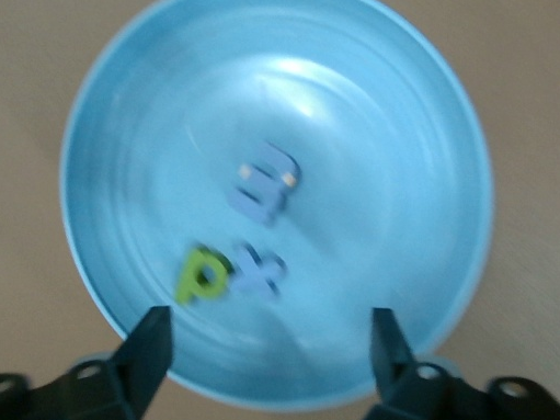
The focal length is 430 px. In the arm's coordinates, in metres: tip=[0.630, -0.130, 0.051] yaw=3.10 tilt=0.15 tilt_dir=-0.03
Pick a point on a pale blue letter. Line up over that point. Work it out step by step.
Pale blue letter: at (264, 180)
Where the gripper would land: (292, 292)
Error right in the picture ~ -0.012 m
Error up in the picture ~ 0.057 m
Picture right, in the arm's axes = (cos(yaw), sin(yaw)) = (cos(3.10), sin(3.10)) = (-0.999, 0.042)
Picture up, in the arm's axes = (-sin(yaw), cos(yaw)) = (-0.042, -0.999)
Move = error right * picture right + error up * picture up = -0.012 * (-0.999, 0.042) + 0.057 * (-0.042, -0.999) = (0.010, -0.057) m
Target = tip + move = (0.630, -0.130) + (0.010, -0.057) = (0.640, -0.187) m
Distance to move = sqrt(0.010**2 + (-0.057)**2) = 0.058 m
Lined up to begin with (within 0.02 m)? 0.058 >= 0.02, so no
